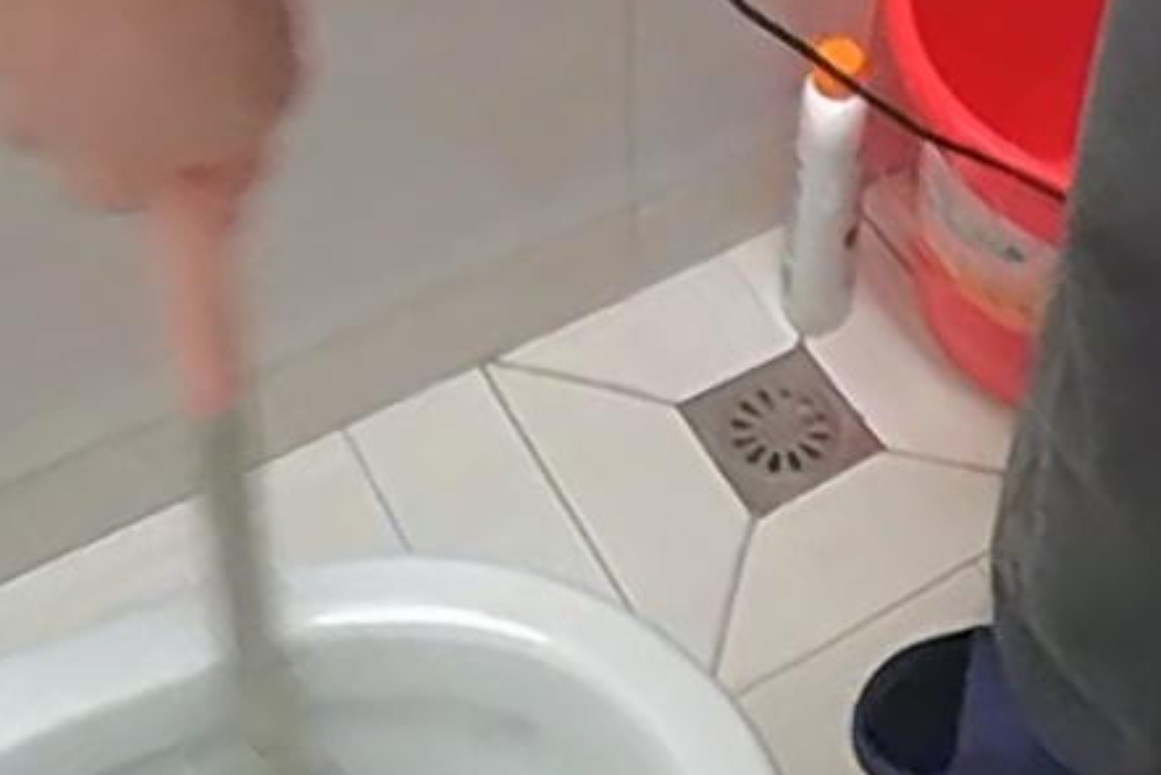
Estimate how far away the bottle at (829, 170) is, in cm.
114.6
